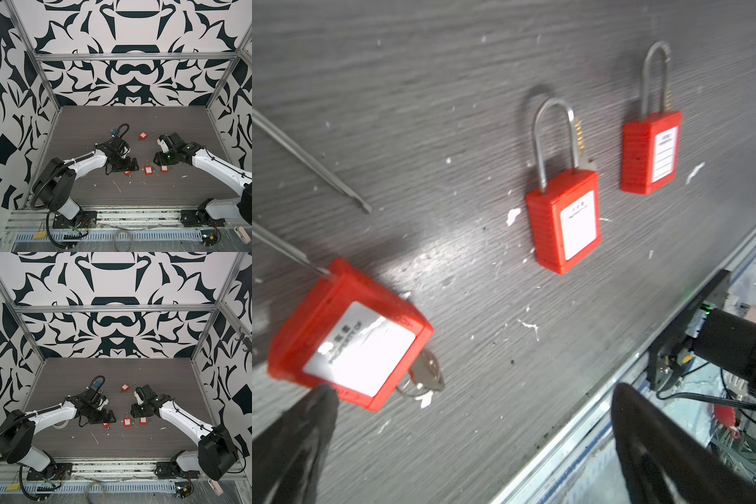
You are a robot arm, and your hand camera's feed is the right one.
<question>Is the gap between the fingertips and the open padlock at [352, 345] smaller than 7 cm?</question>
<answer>yep</answer>
